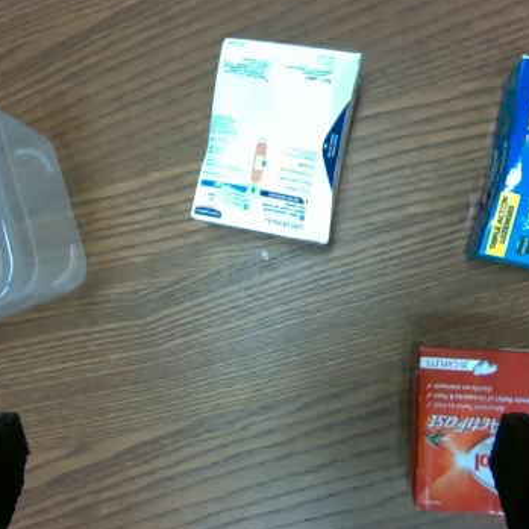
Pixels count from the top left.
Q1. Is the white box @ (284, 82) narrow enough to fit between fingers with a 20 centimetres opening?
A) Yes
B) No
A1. A)

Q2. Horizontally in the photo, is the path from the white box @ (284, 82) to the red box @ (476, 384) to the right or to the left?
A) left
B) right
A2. B)

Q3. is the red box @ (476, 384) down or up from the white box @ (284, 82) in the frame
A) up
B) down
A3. B)

